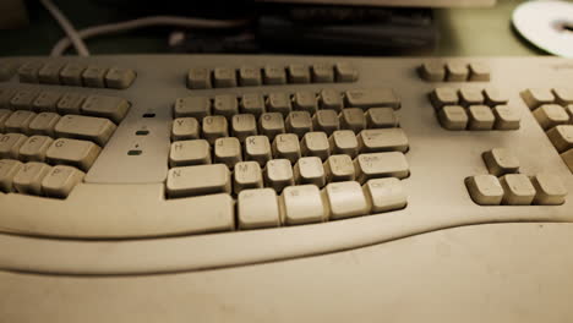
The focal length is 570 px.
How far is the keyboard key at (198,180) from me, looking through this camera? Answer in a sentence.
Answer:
The keyboard key at (198,180) appears at a camera distance of 329 millimetres.
